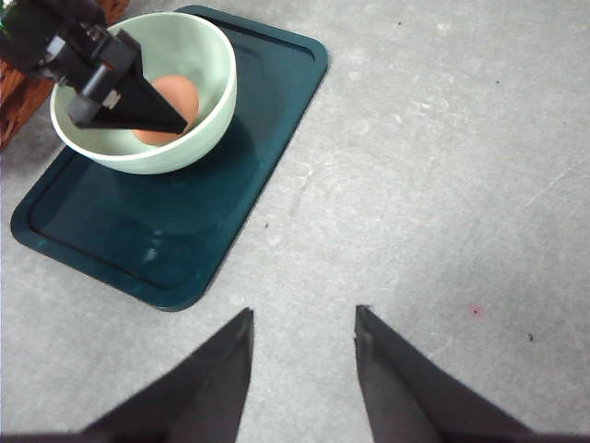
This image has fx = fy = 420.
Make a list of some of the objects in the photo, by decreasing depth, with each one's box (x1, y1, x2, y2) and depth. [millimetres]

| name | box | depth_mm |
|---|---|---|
| brown wicker basket | [0, 0, 129, 150] | 336 |
| light green bowl | [51, 13, 237, 174] | 330 |
| brown egg | [133, 75, 199, 146] | 311 |
| dark green tray | [11, 6, 327, 311] | 308 |

